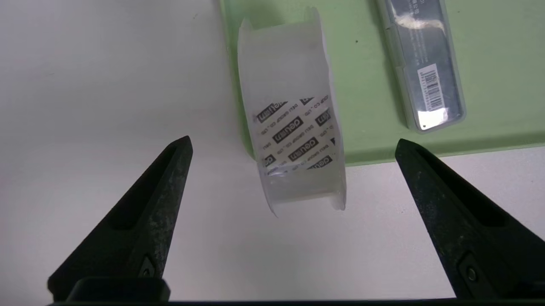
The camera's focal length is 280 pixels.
Q1. Could you tell me how long the tape roll is in the real world? Reply in plain English.
A1. At its longest, the tape roll measures roughly 7.8 cm.

Q2. From this photo, how wide is the tape roll? Reply in plain English.
A2. The width of the tape roll is 3.4 cm.

Q3. When you look at this picture and think about how far things are from the camera, which would you say is nearer, the tape roll or the grey case? Reply in plain English.
A3. From the camera's viewpoint, the closer of the tape roll and the grey case is the tape roll.

Q4. distance between the tape roll seen at (x=294, y=132) and the grey case seen at (x=426, y=72)? Reply in plain English.
A4. In the real scene, the tape roll and the grey case are separated by 12.4 cm, point to point.

